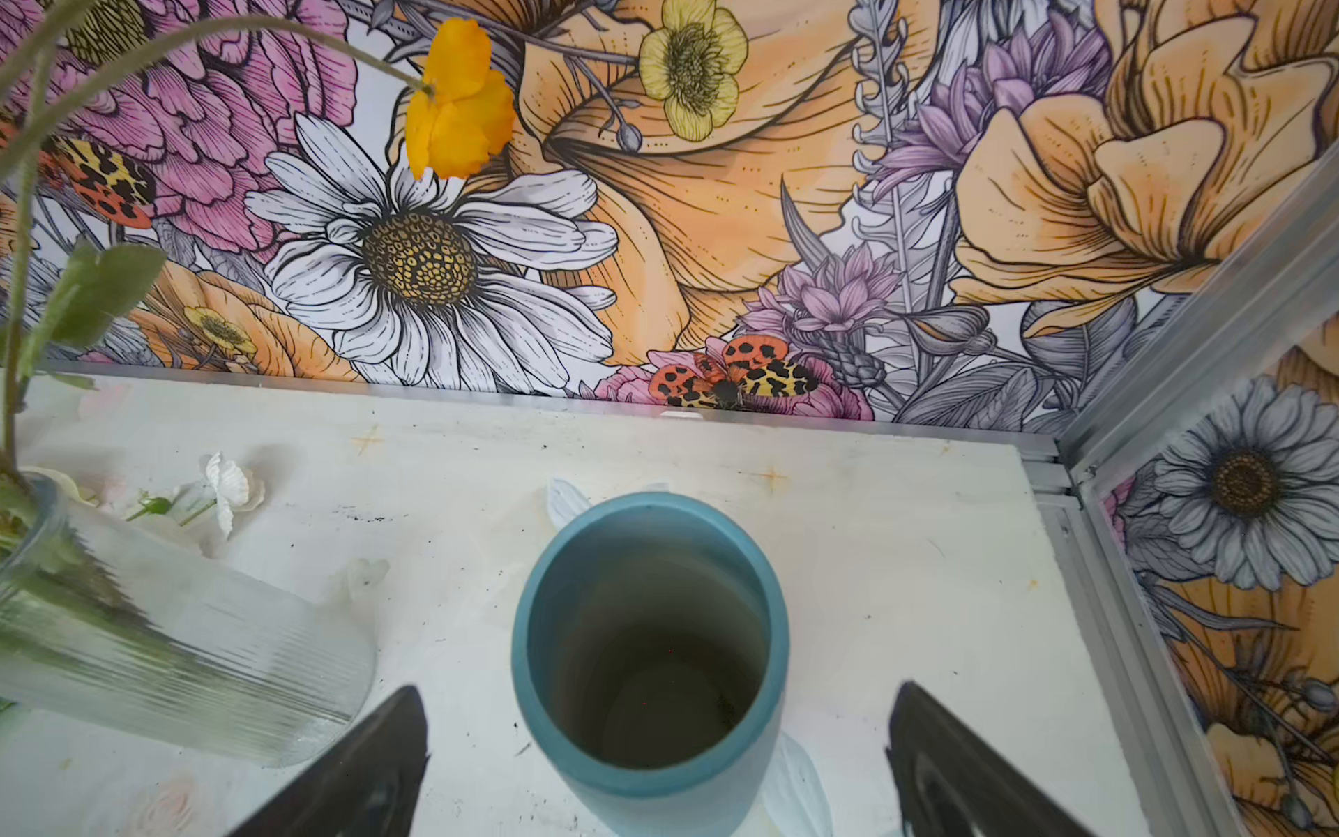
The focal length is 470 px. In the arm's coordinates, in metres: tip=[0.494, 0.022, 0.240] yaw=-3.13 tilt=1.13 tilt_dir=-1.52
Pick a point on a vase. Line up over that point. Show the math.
Vase: at (150, 643)
Spot straight below the gripper: (681, 790)
Offset right in the picture ~ -0.232 m
Offset up in the picture ~ 0.046 m
Picture right, in the arm's axes = (cos(yaw), sin(yaw)) = (cos(-3.13), sin(-3.13)) = (-1.000, -0.012)
Picture up, in the arm's axes = (-sin(yaw), cos(yaw)) = (0.012, -1.000)
Move = offset right * picture right + offset up * picture up = -0.232 * (-1.000, -0.012) + 0.046 * (0.012, -1.000) = (0.233, -0.043) m
Target = tip + move = (0.494, 0.022) + (0.233, -0.043) = (0.727, -0.021) m
Length of the move = sqrt(0.233**2 + (-0.043)**2) = 0.237 m
Lined up before moving (within 0.02 m)? 0.237 >= 0.02, so no
